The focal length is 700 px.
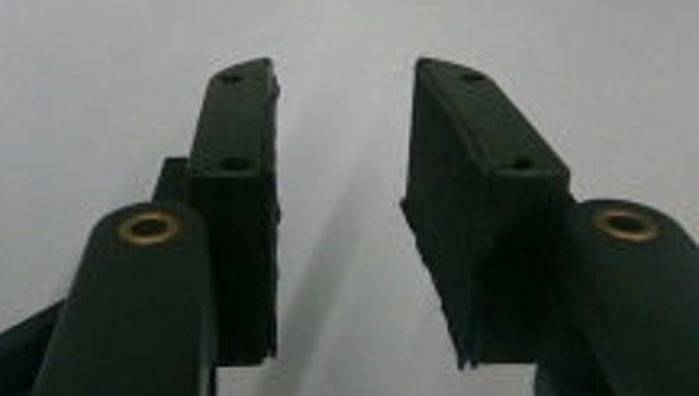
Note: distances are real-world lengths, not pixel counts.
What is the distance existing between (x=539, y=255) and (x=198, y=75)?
92 millimetres

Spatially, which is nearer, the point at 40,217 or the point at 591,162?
the point at 40,217

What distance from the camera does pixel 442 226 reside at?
0.097 m

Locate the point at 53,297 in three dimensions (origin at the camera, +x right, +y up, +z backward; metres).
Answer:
(-0.054, -0.018, -0.126)

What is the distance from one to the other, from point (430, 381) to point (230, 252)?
65 mm

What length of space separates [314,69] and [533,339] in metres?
0.088

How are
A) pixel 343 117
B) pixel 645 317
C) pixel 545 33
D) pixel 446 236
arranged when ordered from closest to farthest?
pixel 645 317 < pixel 446 236 < pixel 343 117 < pixel 545 33

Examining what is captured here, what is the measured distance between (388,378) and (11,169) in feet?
0.273

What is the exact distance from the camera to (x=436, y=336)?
137 millimetres

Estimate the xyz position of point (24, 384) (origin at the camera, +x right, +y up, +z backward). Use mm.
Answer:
(-33, -19, -69)

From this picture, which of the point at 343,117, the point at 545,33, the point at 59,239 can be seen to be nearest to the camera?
the point at 59,239

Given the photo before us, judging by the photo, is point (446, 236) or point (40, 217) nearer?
point (446, 236)

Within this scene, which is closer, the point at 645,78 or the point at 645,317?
the point at 645,317

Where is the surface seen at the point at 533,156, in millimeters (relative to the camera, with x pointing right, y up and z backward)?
(22, 5, -85)

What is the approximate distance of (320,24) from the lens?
0.162 meters

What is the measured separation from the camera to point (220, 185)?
80 millimetres

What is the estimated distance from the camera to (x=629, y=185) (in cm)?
16.1

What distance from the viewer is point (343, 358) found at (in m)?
0.132

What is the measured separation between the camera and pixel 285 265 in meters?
0.137

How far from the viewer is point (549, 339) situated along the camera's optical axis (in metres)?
0.083

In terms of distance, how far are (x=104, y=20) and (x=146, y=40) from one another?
0.011 m

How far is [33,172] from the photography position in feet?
0.439

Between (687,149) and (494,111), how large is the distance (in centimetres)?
9.4
